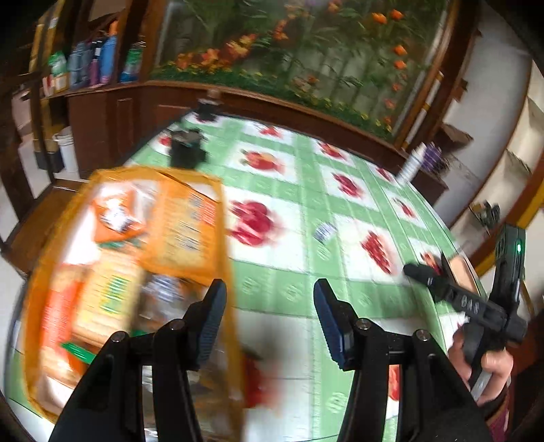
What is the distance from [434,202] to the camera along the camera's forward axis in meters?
1.381

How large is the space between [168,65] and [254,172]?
121.8cm

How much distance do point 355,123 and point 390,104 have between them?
1.094ft

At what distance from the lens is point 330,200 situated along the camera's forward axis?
390 mm

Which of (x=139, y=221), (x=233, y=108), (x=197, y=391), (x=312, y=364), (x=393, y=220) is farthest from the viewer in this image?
(x=233, y=108)

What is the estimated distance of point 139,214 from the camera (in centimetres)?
21.2

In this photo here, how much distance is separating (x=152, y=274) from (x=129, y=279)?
0.023 metres

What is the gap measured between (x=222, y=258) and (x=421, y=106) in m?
1.643

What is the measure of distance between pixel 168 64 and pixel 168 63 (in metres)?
0.013

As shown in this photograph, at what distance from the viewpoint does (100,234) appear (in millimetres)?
170

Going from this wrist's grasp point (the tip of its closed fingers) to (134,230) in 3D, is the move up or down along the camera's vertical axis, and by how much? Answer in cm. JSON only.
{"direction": "up", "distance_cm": 3.3}

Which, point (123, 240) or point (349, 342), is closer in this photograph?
point (349, 342)

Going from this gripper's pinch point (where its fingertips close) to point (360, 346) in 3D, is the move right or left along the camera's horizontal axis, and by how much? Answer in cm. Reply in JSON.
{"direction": "right", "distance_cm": 3.5}

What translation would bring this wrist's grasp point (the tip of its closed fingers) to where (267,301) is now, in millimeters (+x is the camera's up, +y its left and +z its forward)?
(-42, 3, 82)

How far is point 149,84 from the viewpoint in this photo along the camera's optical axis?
0.896 meters

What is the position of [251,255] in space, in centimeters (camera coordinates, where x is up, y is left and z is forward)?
(-3.2, 2.3, 24.8)

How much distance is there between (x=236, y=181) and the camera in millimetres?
345

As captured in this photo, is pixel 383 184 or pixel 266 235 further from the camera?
pixel 383 184

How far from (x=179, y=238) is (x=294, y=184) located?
0.273 metres

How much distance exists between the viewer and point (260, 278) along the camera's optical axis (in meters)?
0.230

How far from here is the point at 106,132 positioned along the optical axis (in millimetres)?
937

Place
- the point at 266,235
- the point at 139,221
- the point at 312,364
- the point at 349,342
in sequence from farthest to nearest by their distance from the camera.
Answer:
the point at 266,235, the point at 139,221, the point at 312,364, the point at 349,342

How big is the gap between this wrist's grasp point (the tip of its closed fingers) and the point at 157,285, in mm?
83

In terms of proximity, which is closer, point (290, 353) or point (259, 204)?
point (290, 353)

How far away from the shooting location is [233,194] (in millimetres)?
318

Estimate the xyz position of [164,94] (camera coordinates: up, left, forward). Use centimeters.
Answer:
(83.1, 65.3, 97.4)

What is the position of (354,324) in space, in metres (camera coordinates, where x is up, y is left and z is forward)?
(-0.039, -0.035, 0.075)
